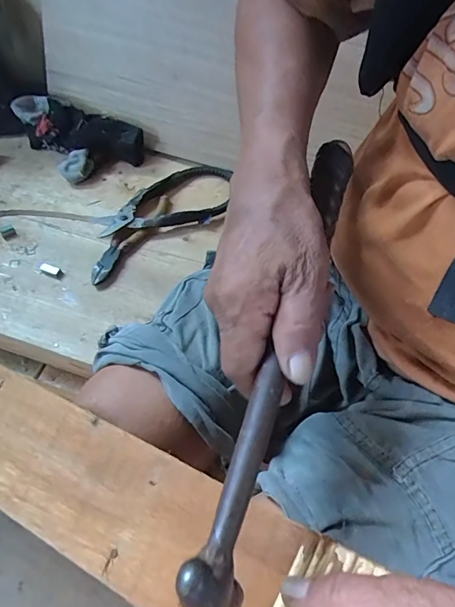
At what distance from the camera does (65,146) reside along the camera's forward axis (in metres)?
0.640

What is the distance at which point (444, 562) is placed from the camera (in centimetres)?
25.4

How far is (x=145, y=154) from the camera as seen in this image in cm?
66.0

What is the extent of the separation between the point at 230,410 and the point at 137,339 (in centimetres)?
8.9

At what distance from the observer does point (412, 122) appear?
0.812 ft

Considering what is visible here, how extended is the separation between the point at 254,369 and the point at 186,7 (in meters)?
0.544

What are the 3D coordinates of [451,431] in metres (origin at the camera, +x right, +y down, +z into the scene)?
(0.158, 0.090, 0.299)

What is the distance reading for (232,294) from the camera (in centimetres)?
21.0

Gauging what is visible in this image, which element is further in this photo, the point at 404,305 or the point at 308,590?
the point at 404,305

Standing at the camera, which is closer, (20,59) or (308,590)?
(308,590)

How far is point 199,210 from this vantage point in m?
0.595

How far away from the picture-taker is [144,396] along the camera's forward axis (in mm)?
306

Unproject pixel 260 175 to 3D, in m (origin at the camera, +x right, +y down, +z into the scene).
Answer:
(0.019, -0.071, 0.237)

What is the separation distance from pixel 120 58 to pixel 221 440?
525 millimetres

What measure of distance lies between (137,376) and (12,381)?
3.63 inches

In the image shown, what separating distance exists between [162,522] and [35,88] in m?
0.674

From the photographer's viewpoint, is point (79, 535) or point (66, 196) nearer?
point (79, 535)

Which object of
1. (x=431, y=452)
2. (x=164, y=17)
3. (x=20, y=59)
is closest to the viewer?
(x=431, y=452)

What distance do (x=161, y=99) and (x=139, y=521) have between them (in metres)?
0.562

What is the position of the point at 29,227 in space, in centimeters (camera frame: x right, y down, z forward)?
(-27.4, -10.6, 59.0)

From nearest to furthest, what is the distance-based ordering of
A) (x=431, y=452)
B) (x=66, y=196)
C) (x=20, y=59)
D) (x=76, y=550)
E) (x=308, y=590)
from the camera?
(x=308, y=590) → (x=76, y=550) → (x=431, y=452) → (x=66, y=196) → (x=20, y=59)

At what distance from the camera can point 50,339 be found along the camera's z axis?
1.656 feet

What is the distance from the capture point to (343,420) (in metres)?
0.319
